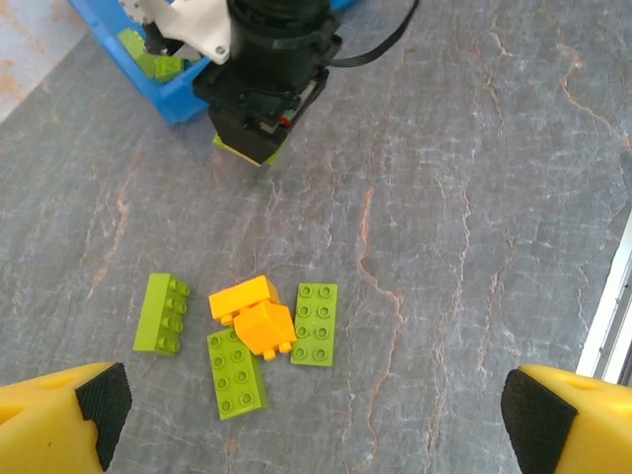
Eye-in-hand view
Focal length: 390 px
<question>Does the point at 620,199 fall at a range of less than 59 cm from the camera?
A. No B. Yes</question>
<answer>B.</answer>
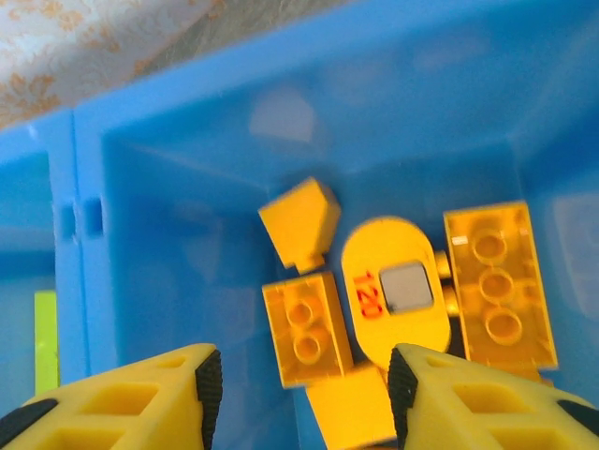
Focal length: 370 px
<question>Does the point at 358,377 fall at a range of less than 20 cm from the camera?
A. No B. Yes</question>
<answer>B.</answer>
